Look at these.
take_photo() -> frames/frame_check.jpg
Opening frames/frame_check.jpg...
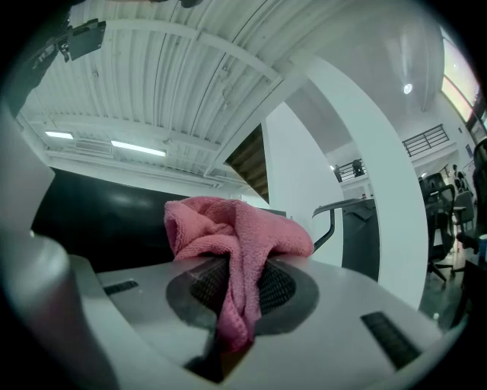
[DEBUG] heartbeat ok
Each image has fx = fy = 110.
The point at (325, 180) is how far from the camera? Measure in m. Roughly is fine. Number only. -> 2.3
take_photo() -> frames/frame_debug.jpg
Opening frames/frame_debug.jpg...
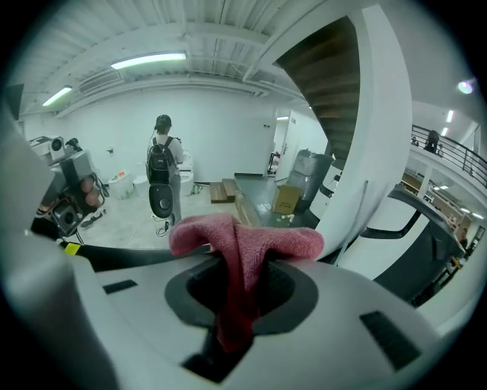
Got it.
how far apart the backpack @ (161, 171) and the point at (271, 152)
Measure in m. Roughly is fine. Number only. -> 3.0
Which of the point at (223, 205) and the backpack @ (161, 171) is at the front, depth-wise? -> backpack @ (161, 171)
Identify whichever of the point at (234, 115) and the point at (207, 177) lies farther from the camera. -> point at (207, 177)
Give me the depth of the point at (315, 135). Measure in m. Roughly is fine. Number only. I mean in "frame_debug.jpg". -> 3.0
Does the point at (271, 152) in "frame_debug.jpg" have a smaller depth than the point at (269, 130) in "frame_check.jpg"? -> no
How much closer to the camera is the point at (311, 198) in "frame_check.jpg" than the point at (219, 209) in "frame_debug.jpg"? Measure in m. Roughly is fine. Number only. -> 0.7
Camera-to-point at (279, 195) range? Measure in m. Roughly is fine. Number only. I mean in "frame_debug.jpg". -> 1.8
